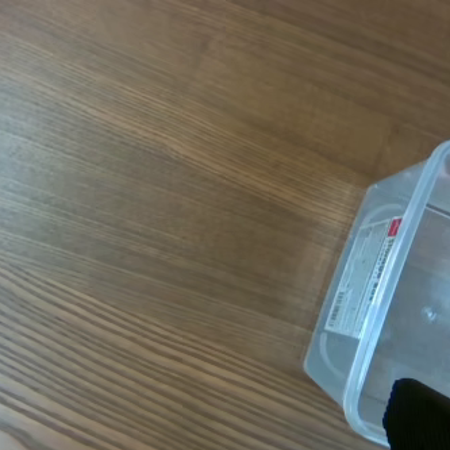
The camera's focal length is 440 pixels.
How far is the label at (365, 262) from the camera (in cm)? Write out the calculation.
Actual size ~ 7.6 cm
Opposite edges: (340, 333), (381, 221)
Size in pixels = sqrt((381 - 340)**2 + (333 - 221)**2) = 119 px
Distance from the camera = focal length * actual size / size in pixels = 440 * 7.6 / 119 = 28.1 cm
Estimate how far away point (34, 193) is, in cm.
32.4
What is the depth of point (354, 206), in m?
0.349
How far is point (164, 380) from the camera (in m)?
0.329
